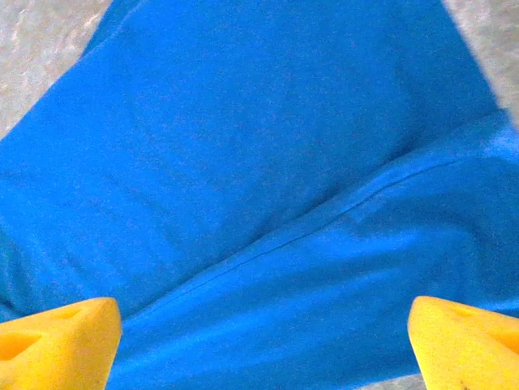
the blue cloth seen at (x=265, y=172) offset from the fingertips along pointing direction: 0.130m
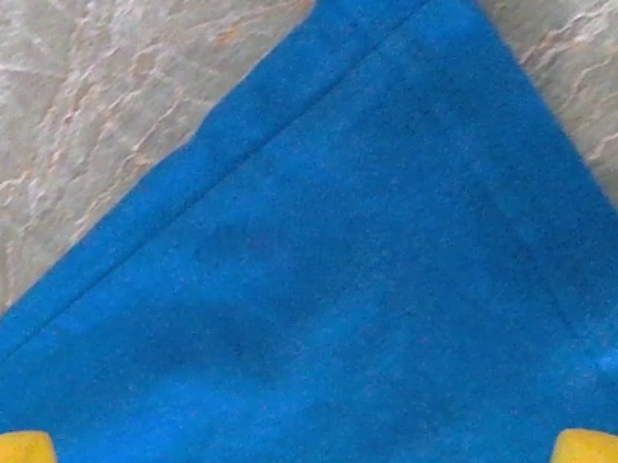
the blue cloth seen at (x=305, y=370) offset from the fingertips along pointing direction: 0.043m
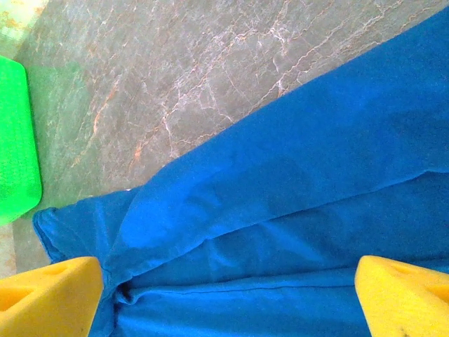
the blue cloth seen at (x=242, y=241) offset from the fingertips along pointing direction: 0.111m
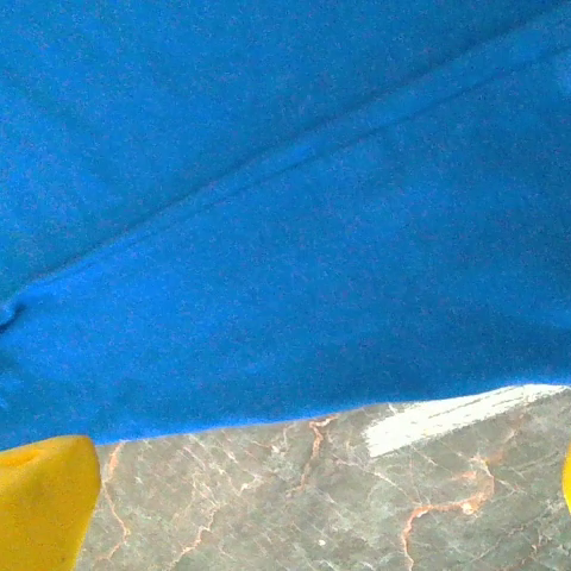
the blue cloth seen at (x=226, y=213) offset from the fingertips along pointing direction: 0.140m
